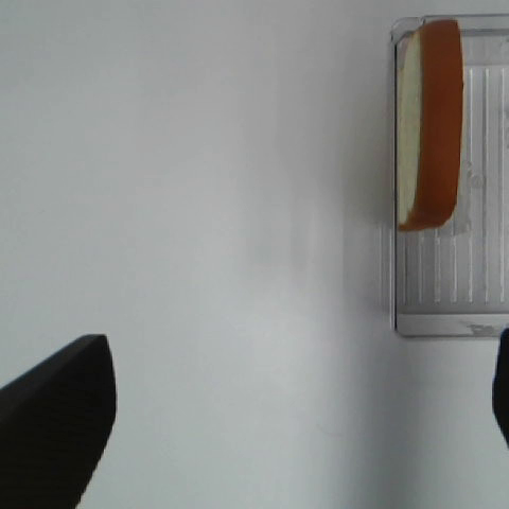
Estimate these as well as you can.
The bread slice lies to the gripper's right.
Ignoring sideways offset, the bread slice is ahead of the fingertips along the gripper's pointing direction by 14.9 cm.
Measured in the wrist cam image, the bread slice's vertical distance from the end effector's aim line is 4.1 cm up.
